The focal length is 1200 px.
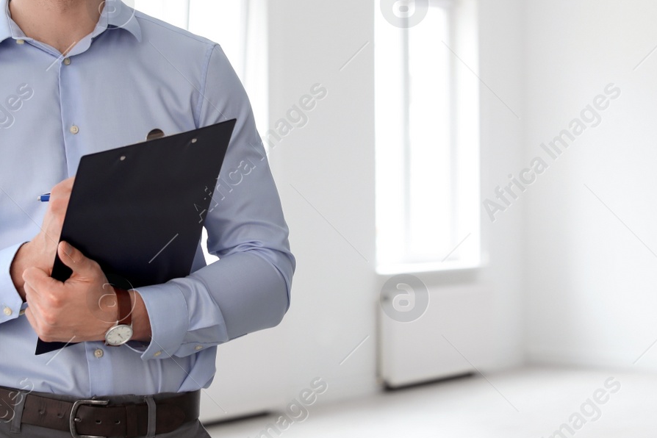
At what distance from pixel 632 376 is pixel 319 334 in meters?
2.66

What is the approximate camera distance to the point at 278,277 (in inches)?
60.5

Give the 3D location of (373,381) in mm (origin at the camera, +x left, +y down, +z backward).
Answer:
(-299, 1087, -8121)

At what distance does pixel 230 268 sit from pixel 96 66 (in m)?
0.32

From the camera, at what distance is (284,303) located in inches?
61.9

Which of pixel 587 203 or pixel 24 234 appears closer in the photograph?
pixel 24 234

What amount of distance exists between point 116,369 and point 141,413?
0.20ft

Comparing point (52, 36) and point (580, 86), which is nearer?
point (52, 36)

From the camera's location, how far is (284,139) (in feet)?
23.7

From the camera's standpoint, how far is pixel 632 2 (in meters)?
9.09

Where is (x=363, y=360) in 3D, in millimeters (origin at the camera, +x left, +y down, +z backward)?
(-229, 937, -8038)

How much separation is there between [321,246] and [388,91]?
1.43 m

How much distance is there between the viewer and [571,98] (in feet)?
31.0

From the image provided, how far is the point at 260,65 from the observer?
704 cm

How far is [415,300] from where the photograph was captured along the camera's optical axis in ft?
27.2

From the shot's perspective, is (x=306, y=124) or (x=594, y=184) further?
(x=594, y=184)

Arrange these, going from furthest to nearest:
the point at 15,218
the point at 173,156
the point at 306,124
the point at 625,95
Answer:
the point at 625,95 → the point at 306,124 → the point at 15,218 → the point at 173,156

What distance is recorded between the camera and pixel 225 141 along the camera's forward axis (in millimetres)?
1327

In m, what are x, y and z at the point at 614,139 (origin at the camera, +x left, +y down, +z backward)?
(-2.17, -0.61, -9.23)

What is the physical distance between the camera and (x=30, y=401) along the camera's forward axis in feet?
4.71

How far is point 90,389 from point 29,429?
9 cm

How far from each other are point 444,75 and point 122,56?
7.54 m

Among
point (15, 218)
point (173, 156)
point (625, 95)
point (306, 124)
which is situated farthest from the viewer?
point (625, 95)
